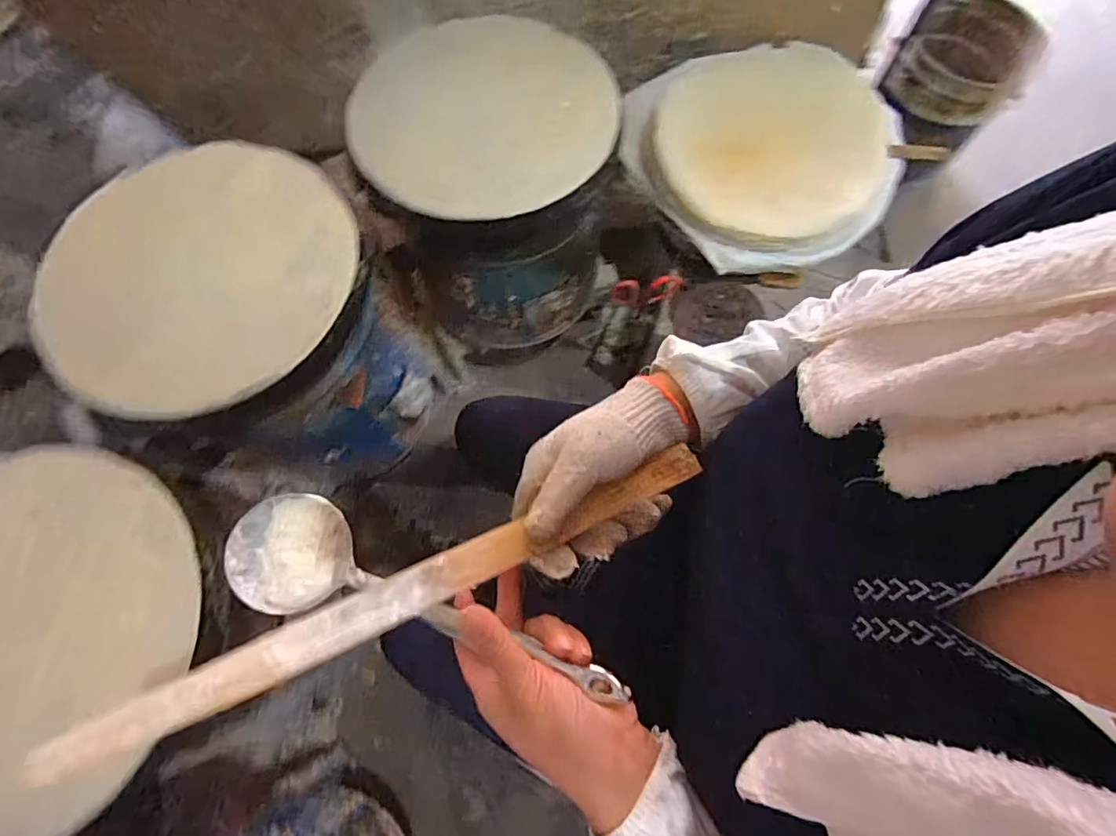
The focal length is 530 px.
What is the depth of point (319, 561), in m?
0.36
